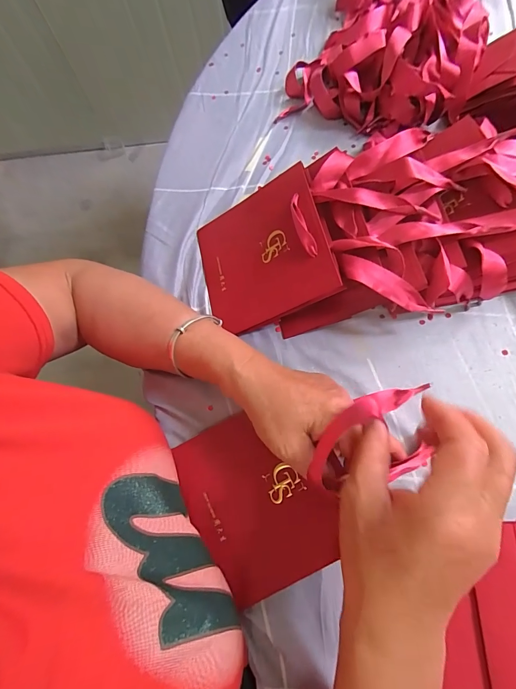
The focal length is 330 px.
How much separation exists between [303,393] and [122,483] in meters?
0.144

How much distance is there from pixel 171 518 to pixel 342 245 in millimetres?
259

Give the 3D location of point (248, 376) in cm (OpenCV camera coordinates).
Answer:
(-0.7, 2.5, 25.4)

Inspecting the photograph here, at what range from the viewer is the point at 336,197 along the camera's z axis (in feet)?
1.006

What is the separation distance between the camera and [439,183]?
0.943ft

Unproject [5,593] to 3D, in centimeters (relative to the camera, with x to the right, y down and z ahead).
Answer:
(-11.8, 11.6, 15.5)

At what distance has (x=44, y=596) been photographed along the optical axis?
0.536 feet

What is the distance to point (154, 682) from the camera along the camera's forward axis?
0.178 m

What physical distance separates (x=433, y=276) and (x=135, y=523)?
0.300m

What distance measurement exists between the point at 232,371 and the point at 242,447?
8.0 cm

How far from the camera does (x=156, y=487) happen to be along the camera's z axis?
0.250 m

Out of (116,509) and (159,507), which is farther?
(159,507)

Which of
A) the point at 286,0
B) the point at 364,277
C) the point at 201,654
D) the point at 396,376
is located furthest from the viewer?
the point at 286,0

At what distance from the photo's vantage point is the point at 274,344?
0.336 meters

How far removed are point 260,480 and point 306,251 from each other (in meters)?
0.205

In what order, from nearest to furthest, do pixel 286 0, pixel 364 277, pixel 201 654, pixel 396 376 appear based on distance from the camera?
pixel 201 654 → pixel 364 277 → pixel 396 376 → pixel 286 0

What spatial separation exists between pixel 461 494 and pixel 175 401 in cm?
24.4

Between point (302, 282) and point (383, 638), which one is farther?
point (302, 282)

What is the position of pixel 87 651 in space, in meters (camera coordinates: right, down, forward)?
(-0.085, 0.154, 0.166)

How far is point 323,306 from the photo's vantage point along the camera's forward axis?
31.7cm

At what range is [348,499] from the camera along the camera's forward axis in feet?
0.630

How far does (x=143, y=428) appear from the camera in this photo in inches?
10.75
